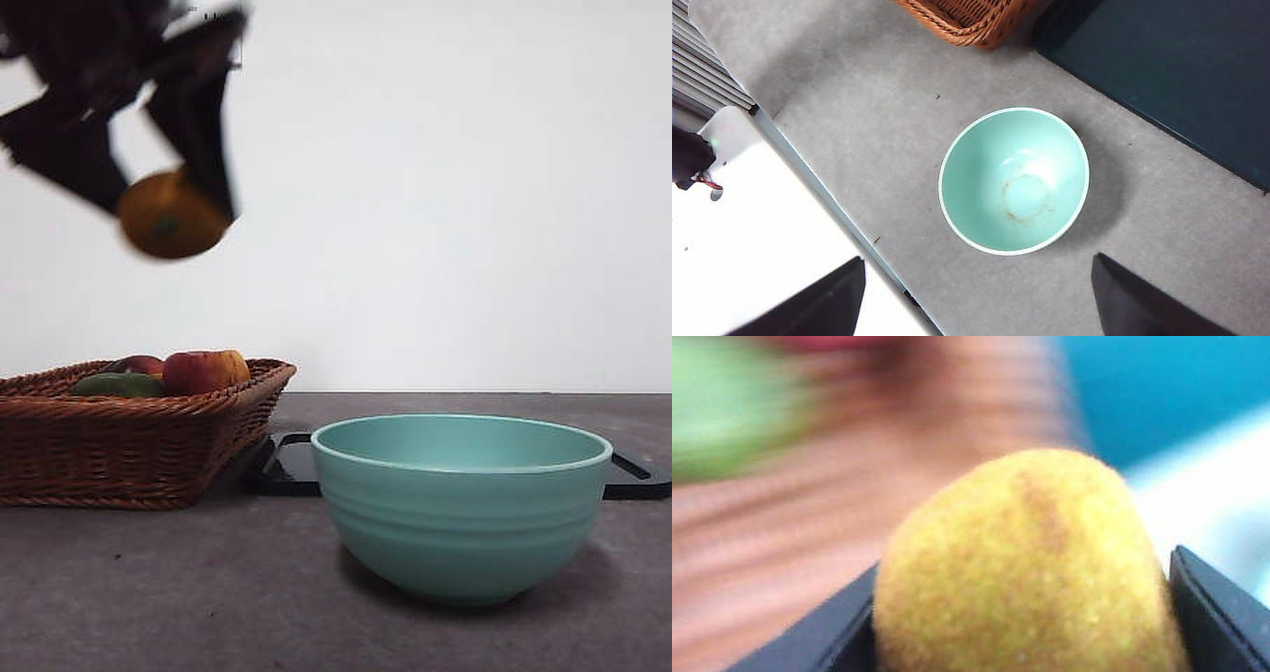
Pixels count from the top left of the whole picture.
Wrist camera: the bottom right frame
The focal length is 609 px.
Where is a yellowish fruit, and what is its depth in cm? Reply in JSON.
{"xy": [1030, 599], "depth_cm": 9.0}
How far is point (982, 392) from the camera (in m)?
0.24
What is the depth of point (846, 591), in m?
0.10
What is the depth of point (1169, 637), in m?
0.10
